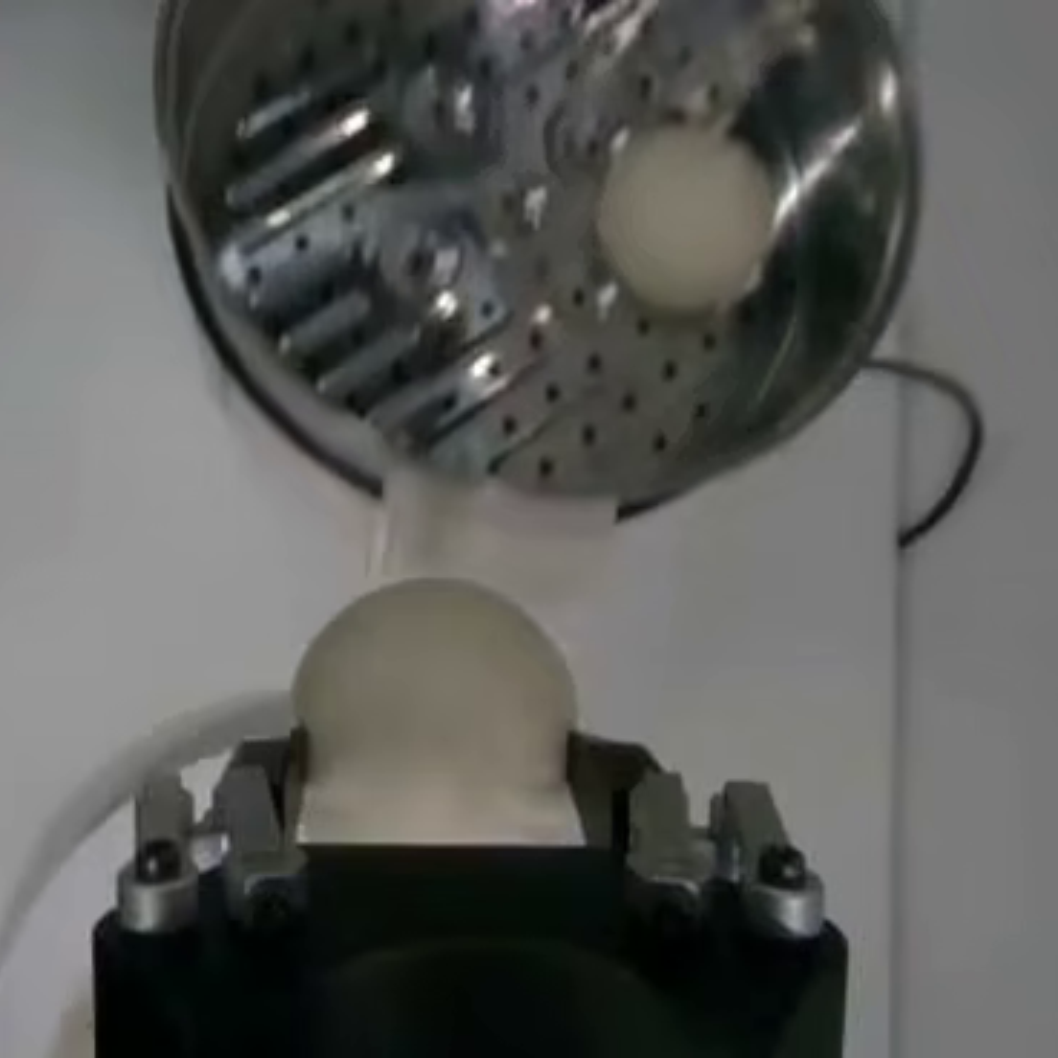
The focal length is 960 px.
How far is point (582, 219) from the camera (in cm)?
41.7
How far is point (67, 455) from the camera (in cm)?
51.5
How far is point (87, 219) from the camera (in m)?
0.540
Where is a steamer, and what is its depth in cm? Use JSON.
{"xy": [326, 260], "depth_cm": 39.5}
